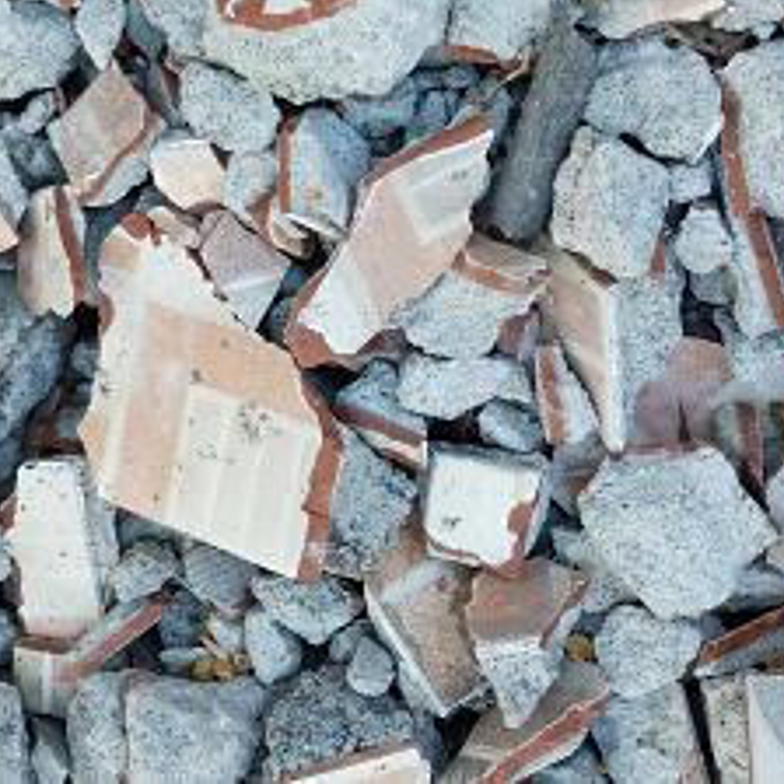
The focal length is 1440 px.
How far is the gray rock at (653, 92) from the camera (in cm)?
38.0
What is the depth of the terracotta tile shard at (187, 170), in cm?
39.8
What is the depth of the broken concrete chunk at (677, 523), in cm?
38.4
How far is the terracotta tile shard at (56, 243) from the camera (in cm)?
41.2
